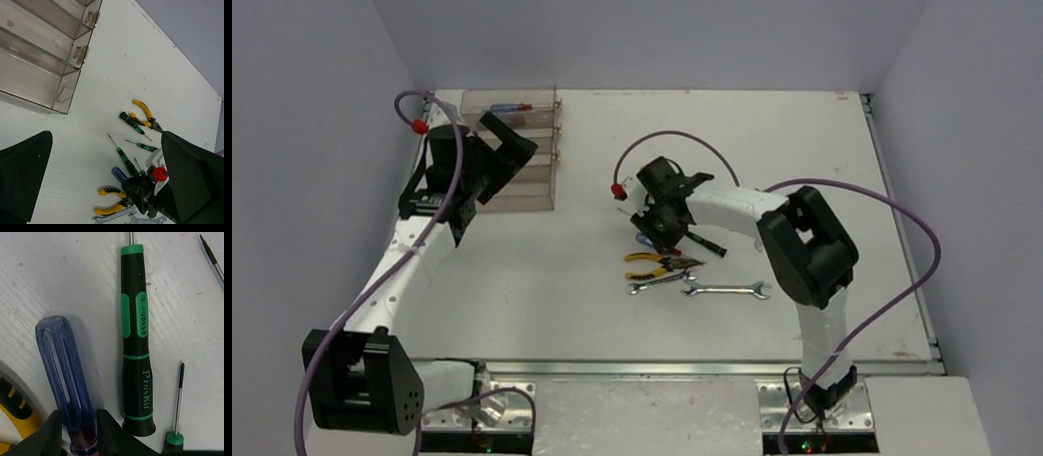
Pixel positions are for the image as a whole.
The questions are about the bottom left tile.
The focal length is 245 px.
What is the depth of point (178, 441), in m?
0.151
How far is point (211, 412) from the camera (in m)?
0.150
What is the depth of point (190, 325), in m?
0.125
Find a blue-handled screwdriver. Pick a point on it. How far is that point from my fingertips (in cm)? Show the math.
Where the fingertips would meet: at (78, 415), depth: about 14.9 cm
Blue-handled screwdriver: at (64, 375), depth: about 12.5 cm
Forward = object depth - fingertip depth = 12.5 - 14.9 = -2.4 cm
Right of the fingertips: about -0.7 cm
Down from the fingertips: about -2.4 cm
Total distance = sqrt(forward^2 + right^2 + down^2) = sqrt((-2.4)^2 + (-0.7)^2 + (-2.4)^2) = 3.5 cm
